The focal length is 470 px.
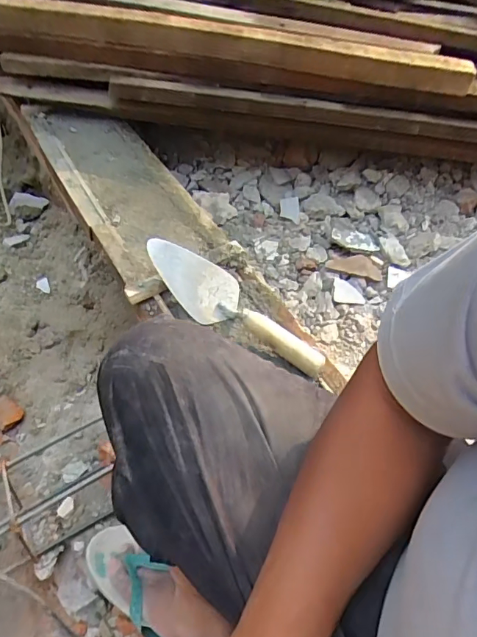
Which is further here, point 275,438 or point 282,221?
point 282,221

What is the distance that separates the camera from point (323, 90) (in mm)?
947

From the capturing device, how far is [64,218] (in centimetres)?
114.5

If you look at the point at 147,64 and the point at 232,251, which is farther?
the point at 147,64

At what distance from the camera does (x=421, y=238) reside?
1.04 meters

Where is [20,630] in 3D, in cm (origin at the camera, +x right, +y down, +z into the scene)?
(-34.9, 49.7, 74.3)

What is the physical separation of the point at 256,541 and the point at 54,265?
852 mm

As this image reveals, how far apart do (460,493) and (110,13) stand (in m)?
1.03

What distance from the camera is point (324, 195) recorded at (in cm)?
110.7

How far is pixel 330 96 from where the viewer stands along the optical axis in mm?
953

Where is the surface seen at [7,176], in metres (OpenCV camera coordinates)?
(-0.629, -0.388, 1.260)

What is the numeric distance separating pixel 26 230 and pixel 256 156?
0.61 meters

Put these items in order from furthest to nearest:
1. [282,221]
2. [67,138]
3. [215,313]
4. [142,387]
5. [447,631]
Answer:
[282,221] > [67,138] > [215,313] > [142,387] > [447,631]

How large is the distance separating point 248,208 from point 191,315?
0.46 m

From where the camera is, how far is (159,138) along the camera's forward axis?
3.781 ft

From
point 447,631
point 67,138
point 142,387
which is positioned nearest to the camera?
point 447,631

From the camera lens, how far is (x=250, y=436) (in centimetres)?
40.8

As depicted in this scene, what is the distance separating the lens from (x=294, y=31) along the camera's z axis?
0.92 meters

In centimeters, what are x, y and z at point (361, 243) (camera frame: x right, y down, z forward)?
(26.5, -16.1, 101.9)

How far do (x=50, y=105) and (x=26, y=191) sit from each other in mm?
333

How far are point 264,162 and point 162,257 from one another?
532 mm

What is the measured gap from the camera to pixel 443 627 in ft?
0.85
